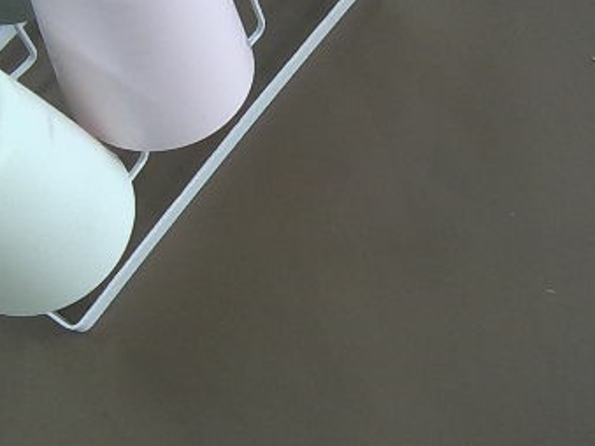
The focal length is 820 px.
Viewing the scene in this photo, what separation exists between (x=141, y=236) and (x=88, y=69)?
0.13 m

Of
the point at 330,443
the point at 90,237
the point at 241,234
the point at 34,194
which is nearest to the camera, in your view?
the point at 34,194

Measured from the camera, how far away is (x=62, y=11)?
0.27 meters

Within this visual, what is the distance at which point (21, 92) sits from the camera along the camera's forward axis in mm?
264

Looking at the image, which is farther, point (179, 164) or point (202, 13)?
point (179, 164)

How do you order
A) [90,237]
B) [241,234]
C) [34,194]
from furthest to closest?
[241,234] > [90,237] > [34,194]

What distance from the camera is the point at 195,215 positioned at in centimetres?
40.7

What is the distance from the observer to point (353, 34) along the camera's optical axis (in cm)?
42.3

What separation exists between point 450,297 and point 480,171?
66 millimetres

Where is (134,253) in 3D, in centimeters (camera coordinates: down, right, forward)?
(1.4, -7.7, 40.0)

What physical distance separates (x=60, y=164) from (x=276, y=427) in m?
0.17

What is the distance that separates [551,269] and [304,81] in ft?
0.51

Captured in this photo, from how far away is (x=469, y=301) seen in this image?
387mm

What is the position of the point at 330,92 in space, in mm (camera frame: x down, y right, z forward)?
(-67, 17, 417)

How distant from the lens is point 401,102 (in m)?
0.41

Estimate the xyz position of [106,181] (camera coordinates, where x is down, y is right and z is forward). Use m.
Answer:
(-0.015, -0.067, 0.299)

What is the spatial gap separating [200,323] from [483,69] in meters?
0.19

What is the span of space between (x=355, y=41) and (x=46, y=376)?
221mm

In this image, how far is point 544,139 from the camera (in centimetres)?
40.2

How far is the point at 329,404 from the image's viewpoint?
38.2 cm

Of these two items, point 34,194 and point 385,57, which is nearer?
point 34,194

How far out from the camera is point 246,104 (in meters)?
0.42

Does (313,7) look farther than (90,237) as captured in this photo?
Yes
